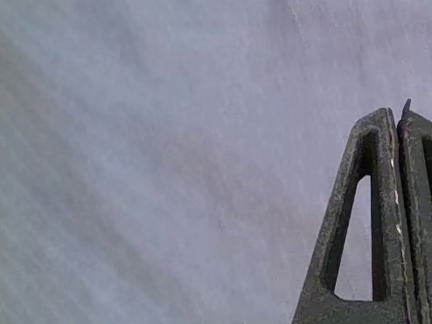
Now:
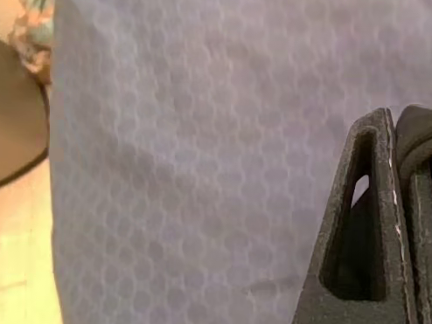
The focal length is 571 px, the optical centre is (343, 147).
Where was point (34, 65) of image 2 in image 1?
out of view
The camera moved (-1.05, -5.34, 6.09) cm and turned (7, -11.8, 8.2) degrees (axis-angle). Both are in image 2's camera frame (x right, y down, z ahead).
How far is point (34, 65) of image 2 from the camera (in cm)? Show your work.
In image 1: out of view, so can't triangulate
Depth: about 95.0 cm
